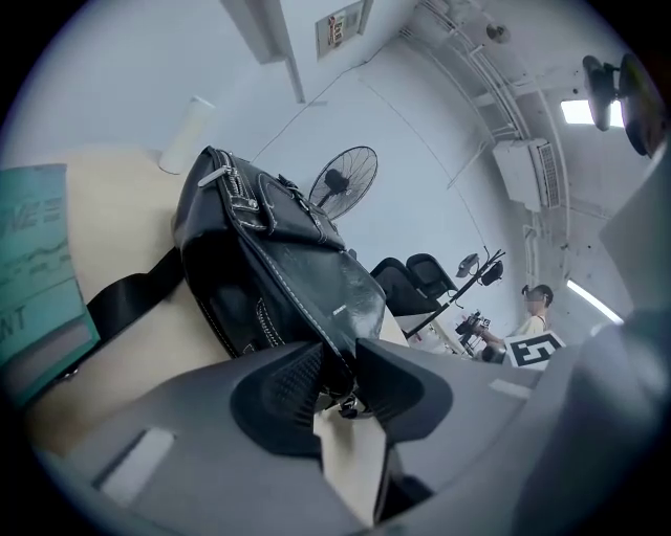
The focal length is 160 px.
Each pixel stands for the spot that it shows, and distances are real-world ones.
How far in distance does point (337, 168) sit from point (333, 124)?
20.88 inches

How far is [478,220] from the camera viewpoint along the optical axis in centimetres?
178.7

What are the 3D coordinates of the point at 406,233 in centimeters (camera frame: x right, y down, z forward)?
(81.7, -37.4, 175.4)

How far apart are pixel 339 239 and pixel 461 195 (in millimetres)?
2293

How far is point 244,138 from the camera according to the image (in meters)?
0.96

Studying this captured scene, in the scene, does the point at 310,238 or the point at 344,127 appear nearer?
the point at 310,238

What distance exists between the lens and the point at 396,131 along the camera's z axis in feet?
4.25

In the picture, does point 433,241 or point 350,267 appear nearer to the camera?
point 350,267

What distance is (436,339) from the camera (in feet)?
7.60

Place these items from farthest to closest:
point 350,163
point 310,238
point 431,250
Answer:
point 431,250, point 350,163, point 310,238

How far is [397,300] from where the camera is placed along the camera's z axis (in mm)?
947

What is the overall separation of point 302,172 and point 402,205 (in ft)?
3.62

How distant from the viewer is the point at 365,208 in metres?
1.59

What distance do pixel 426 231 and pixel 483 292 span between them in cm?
205.7

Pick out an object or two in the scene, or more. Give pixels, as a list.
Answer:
- bag (283, 272)

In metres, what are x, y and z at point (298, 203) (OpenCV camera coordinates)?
(-0.051, -0.083, 0.200)

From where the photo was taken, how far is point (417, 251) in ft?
6.11

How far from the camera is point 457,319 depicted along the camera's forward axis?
100.62 inches
